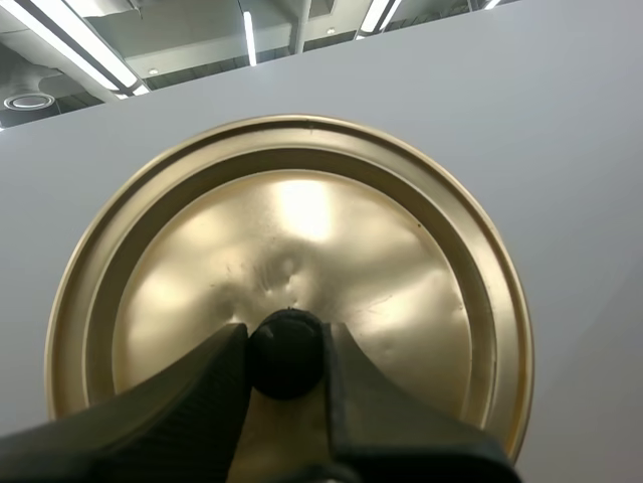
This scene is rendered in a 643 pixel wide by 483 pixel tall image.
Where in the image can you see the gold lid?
(383, 262)

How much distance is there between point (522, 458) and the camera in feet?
1.590

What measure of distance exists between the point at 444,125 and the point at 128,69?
351.7 cm

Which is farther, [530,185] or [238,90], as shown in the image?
[530,185]

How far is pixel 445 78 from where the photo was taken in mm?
419

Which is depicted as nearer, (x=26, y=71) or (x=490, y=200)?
(x=490, y=200)

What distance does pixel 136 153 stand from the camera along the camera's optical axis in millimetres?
369

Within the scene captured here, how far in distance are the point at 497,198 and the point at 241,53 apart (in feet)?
10.513

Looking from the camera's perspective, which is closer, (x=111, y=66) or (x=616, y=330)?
(x=616, y=330)

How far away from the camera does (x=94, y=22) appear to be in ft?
8.365

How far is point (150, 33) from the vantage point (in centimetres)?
280.2

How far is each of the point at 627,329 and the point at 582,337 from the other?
0.208 ft

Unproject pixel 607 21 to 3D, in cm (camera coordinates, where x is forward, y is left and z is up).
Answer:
(44.8, -32.2, 25.3)

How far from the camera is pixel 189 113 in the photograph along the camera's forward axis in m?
0.374

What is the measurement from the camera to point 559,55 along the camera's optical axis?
1.441ft

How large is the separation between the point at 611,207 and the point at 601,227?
0.028m

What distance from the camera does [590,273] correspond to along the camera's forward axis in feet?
1.550

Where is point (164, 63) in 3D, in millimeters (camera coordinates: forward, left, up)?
(3175, 1347, 1447)
